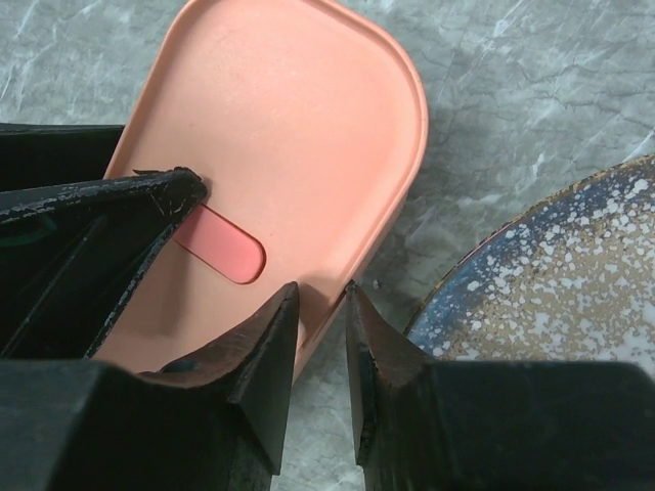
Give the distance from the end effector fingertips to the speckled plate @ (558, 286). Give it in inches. 3.8 inches
